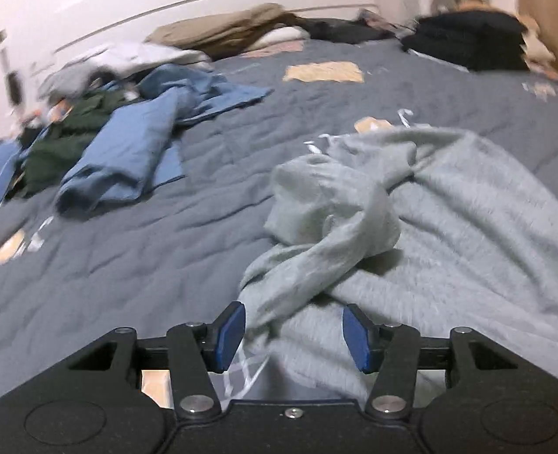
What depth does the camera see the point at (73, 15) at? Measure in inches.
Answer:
44.1 inches
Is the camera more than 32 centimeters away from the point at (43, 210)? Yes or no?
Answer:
Yes
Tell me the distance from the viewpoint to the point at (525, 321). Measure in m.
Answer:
0.160 meters
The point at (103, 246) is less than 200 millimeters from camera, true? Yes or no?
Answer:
No
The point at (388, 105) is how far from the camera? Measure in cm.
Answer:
50.9 centimeters
